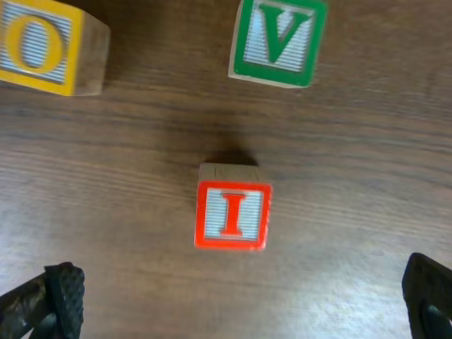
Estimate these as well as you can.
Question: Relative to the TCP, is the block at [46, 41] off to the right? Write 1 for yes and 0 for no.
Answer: 0

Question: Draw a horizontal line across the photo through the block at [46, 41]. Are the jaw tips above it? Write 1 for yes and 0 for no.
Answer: 0

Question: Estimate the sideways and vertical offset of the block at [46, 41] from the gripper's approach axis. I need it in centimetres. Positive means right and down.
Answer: (-6, -7)

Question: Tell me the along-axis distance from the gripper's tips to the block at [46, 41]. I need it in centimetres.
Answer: 4

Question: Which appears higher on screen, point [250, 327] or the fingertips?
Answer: the fingertips

